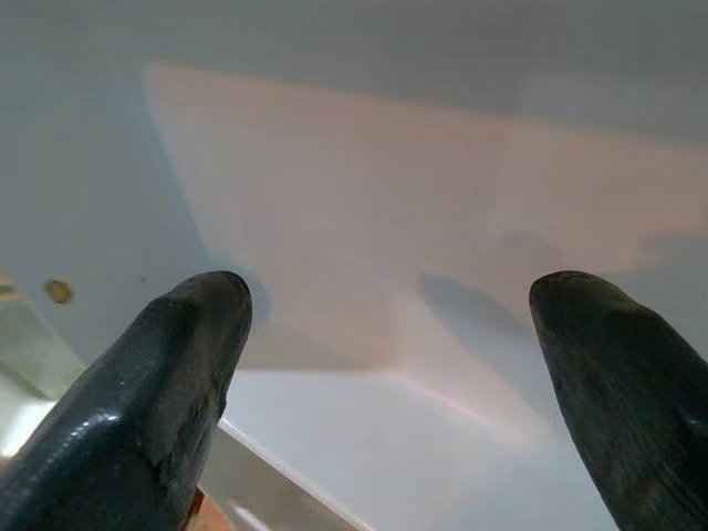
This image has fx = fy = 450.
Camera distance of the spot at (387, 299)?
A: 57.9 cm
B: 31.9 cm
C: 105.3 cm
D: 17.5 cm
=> D
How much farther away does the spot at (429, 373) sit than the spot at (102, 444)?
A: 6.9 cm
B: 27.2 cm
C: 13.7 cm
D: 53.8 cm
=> C
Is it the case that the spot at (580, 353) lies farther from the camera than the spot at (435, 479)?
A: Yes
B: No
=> B
